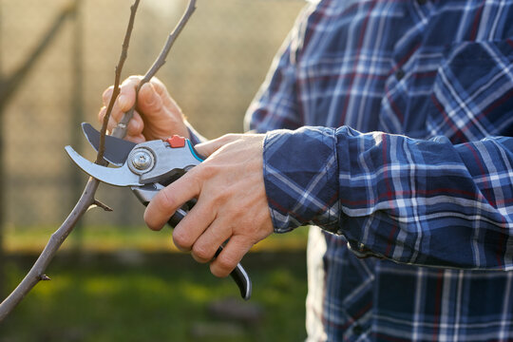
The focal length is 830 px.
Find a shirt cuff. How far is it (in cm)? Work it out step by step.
Position in the image: (301, 178)
Endpoints: (297, 129), (304, 224)
Size in pixels = √((304 - 297)² + (224 - 129)²) = 95 px
True size ≈ 8.1 cm
Depth = focal length · true size / size in pixels = 830 · 8.1 / 95 = 70.8 cm
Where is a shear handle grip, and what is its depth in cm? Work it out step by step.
Position in the image: (237, 271)
Endpoints: (175, 213), (251, 290)
Size in pixels = √((251 - 175)² + (290 - 213)²) = 108 px
True size ≈ 9.7 cm
Depth = focal length · true size / size in pixels = 830 · 9.7 / 108 = 74.5 cm
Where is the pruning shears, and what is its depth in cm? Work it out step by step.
Position in the image: (148, 174)
Endpoints: (82, 124), (251, 286)
Size in pixels = √((251 - 82)² + (286 - 124)²) = 234 px
True size ≈ 21.3 cm
Depth = focal length · true size / size in pixels = 830 · 21.3 / 234 = 75.6 cm
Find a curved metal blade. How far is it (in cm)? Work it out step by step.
Position in the image: (104, 171)
Endpoints: (66, 151), (141, 185)
Size in pixels = √((141 - 66)² + (185 - 151)²) = 82 px
True size ≈ 7.4 cm
Depth = focal length · true size / size in pixels = 830 · 7.4 / 82 = 74.9 cm
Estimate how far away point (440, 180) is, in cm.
71.4
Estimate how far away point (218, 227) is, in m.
0.698
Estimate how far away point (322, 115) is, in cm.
96.5
